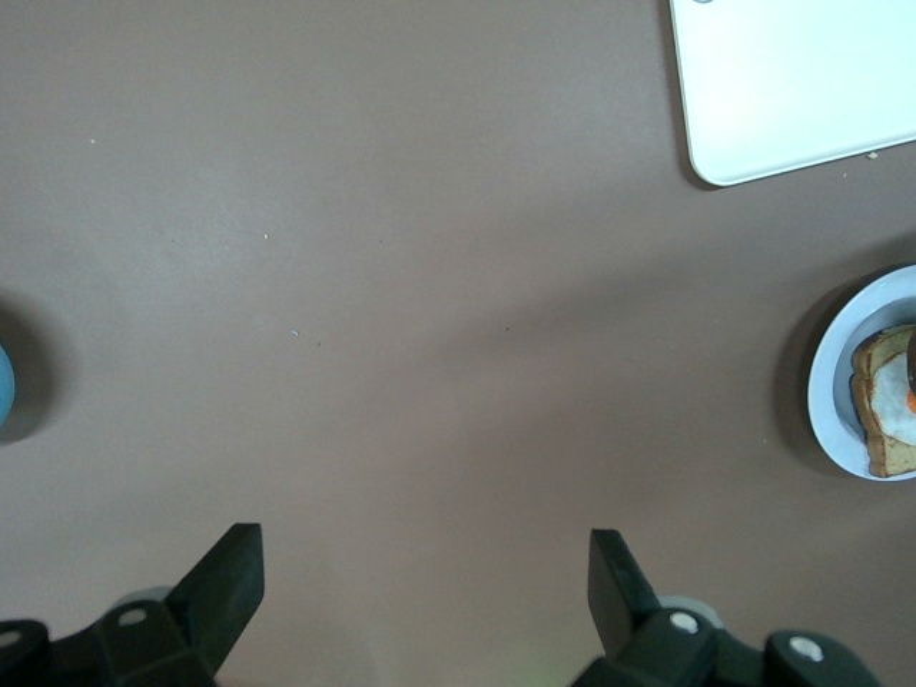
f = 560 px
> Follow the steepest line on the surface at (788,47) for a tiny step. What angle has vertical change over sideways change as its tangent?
1 degree
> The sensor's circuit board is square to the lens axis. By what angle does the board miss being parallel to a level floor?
13 degrees
